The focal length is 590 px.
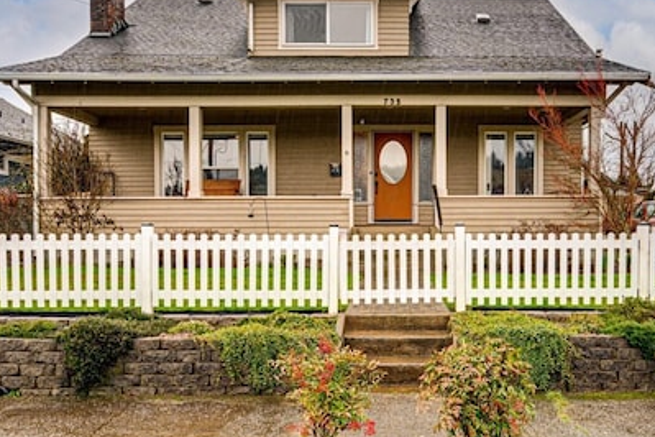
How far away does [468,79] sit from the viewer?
36.6ft

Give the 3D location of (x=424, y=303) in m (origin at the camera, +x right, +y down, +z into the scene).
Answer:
(1.16, 1.00, 7.19)

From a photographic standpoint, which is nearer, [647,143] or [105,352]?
[105,352]

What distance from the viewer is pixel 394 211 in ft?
44.9

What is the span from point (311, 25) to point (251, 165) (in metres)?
3.46

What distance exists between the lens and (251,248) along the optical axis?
23.1 ft

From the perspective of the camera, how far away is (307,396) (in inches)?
142

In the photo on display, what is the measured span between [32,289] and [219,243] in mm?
2293

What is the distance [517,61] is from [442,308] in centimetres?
709

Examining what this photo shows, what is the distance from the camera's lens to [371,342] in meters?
6.23

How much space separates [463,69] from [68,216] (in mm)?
7955

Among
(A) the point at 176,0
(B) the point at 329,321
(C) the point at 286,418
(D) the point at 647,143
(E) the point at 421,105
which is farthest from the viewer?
(A) the point at 176,0

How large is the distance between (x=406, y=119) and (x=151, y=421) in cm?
994

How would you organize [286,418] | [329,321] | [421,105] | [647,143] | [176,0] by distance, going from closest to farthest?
1. [286,418]
2. [329,321]
3. [647,143]
4. [421,105]
5. [176,0]

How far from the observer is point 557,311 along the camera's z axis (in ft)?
24.0

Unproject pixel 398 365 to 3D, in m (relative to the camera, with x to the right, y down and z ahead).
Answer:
(0.69, 1.41, 5.90)

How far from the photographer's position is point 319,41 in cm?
1296

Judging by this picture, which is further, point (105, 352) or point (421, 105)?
point (421, 105)

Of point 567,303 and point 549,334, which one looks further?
point 567,303

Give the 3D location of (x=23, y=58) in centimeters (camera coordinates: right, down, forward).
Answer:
(-2532, -1337, 4847)

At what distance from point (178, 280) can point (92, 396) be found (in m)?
1.78

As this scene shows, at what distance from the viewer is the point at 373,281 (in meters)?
8.23

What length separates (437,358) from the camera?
401 centimetres
